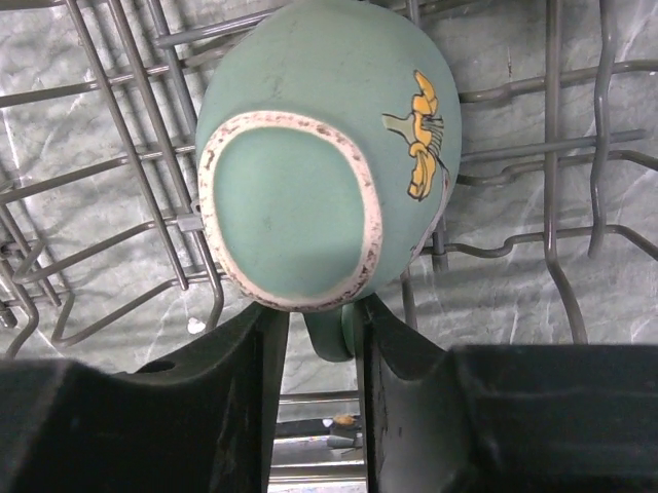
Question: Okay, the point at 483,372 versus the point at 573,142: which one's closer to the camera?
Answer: point at 483,372

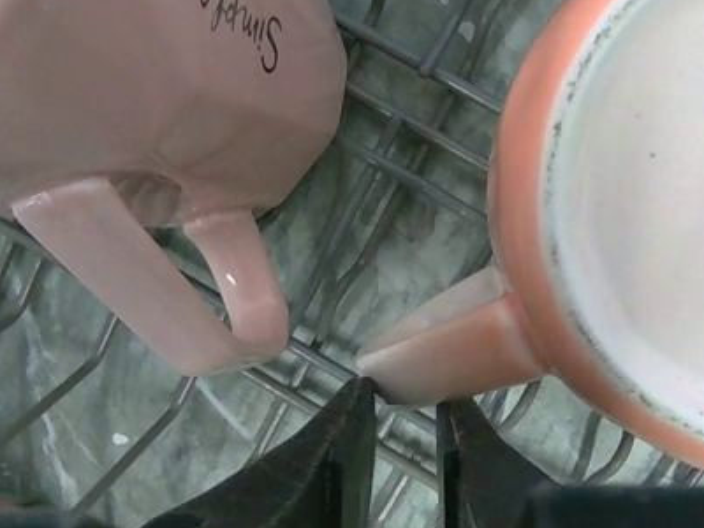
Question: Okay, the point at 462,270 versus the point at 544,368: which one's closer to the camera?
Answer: point at 544,368

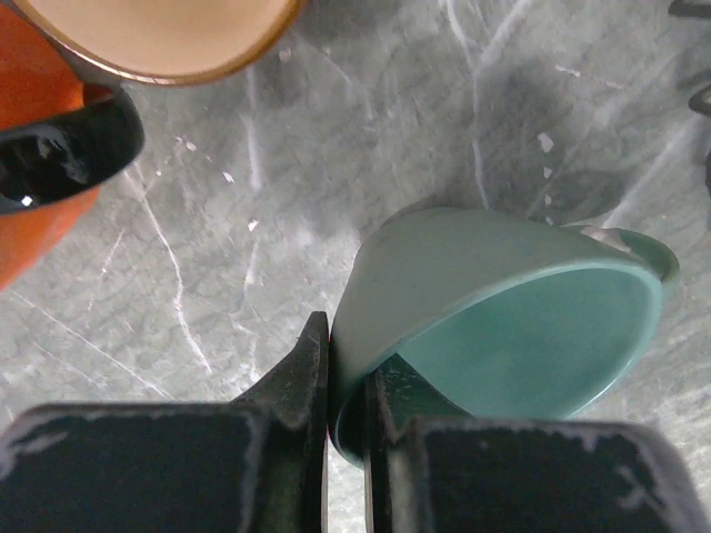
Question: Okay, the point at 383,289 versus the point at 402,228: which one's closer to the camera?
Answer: point at 383,289

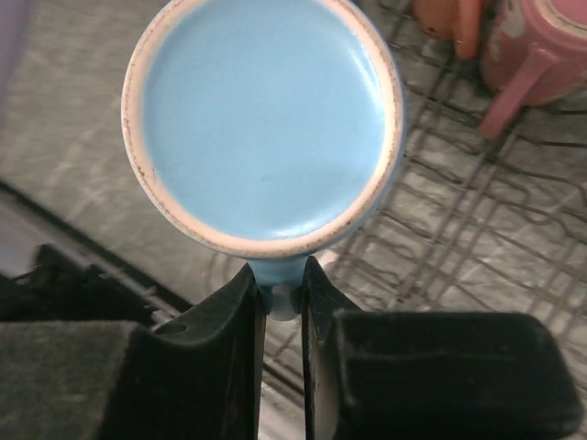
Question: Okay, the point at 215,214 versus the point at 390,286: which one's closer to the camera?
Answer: point at 215,214

